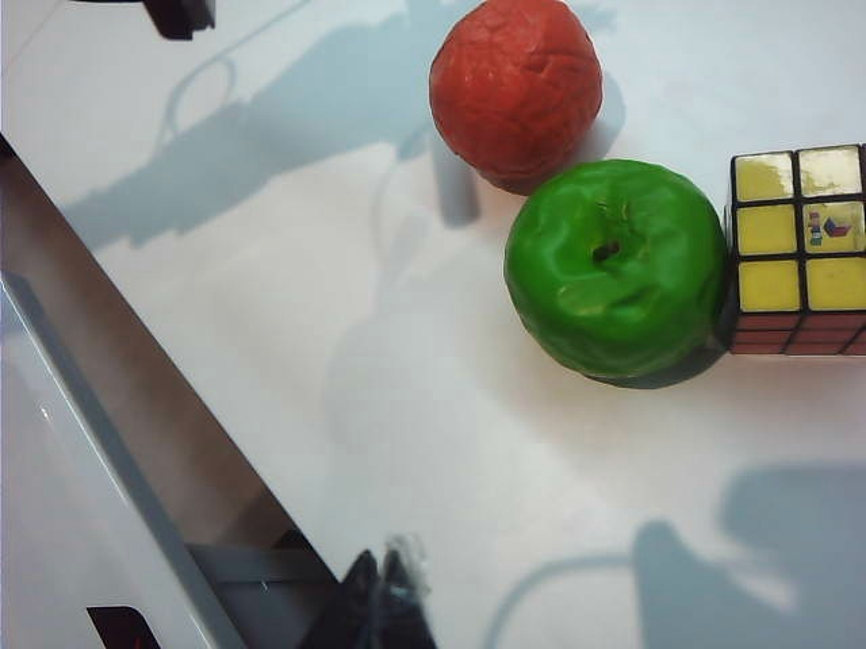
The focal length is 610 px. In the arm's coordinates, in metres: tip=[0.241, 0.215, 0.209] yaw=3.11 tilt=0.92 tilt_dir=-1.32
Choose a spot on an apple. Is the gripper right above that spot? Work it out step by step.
Apple: pixel (617, 264)
Where the gripper would land: (569, 545)
Gap right in the picture ≈ 0.031 m
Gap up in the picture ≈ 0.089 m
Picture right, in the arm's axes = (cos(yaw), sin(yaw)) = (cos(3.11), sin(3.11)) = (-1.000, 0.032)
Picture up, in the arm's axes = (-sin(yaw), cos(yaw)) = (-0.032, -1.000)
Move = gap right * picture right + gap up * picture up = 0.031 * (-1.000, 0.032) + 0.089 * (-0.032, -1.000) = (-0.034, -0.088) m
Target = tip + move = (0.241, 0.215) + (-0.034, -0.088) = (0.207, 0.127) m
Length of the move = sqrt((-0.034)^2 + (-0.088)^2) = 0.094 m
Lined up (within 0.02 m)? 0.094 >= 0.02, so no
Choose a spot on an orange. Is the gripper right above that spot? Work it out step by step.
Orange: pixel (517, 88)
Where the gripper would land: (569, 545)
Gap right in the picture ≈ -0.001 m
Gap up in the picture ≈ 0.167 m
Picture right, in the arm's axes = (cos(yaw), sin(yaw)) = (cos(3.11), sin(3.11)) = (-1.000, 0.032)
Picture up, in the arm's axes = (-sin(yaw), cos(yaw)) = (-0.032, -1.000)
Move = gap right * picture right + gap up * picture up = -0.001 * (-1.000, 0.032) + 0.167 * (-0.032, -1.000) = (-0.004, -0.167) m
Target = tip + move = (0.241, 0.215) + (-0.004, -0.167) = (0.237, 0.048) m
Length of the move = sqrt((-0.004)^2 + (-0.167)^2) = 0.167 m
Lined up (within 0.02 m)? 0.167 >= 0.02, so no
